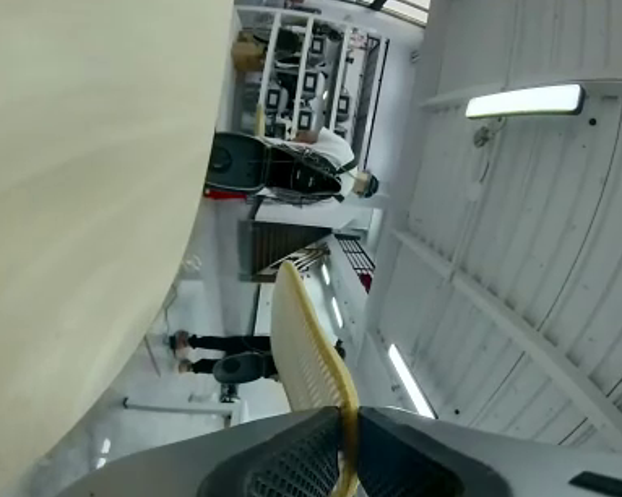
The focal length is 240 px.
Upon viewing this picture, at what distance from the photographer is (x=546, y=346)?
4.080ft

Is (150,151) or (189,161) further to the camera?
(189,161)

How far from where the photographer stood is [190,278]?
2.63 m

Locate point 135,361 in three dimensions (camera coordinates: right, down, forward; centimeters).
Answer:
(-123.5, 72.1, 142.8)

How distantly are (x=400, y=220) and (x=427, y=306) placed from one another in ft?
5.01

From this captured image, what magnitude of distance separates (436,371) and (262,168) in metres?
3.02

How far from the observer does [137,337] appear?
32.8cm

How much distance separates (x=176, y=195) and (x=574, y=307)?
7.524 ft

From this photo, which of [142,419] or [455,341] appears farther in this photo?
[455,341]

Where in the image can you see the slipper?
(309, 353)

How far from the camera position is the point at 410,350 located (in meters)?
3.32

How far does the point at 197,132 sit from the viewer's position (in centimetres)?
54.1

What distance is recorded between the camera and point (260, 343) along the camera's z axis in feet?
7.18

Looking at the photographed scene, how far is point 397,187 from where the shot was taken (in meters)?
3.77

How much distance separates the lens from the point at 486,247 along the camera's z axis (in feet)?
7.06

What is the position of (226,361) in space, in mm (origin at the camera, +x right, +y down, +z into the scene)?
(-771, 972, 2002)

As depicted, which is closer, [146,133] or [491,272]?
[146,133]

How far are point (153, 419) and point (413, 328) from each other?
10.912ft
